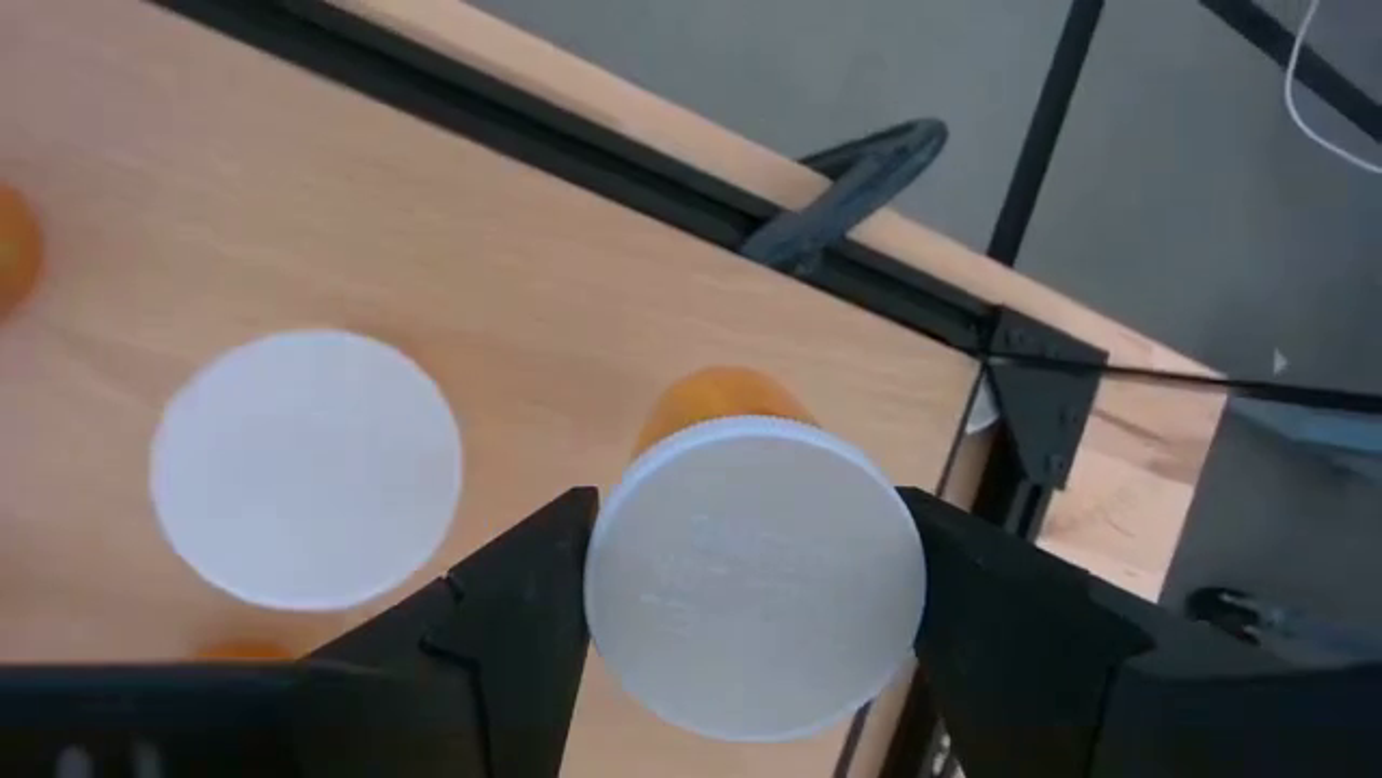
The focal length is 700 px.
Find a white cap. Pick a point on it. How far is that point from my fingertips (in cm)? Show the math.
Where the fingertips would meet: at (754, 513), depth: about 10.9 cm
White cap: at (756, 562), depth: about 8.7 cm
Ahead = object depth - fingertip depth = 8.7 - 10.9 = -2.2 cm
Right of the fingertips: about -0.2 cm
Down from the fingertips: about 0.3 cm
Total distance = sqrt(ahead^2 + right^2 + down^2) = sqrt((-2.2)^2 + (-0.2)^2 + 0.3^2) = 2.2 cm
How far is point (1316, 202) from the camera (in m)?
1.592
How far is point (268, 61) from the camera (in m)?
0.160
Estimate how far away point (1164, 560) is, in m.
0.351
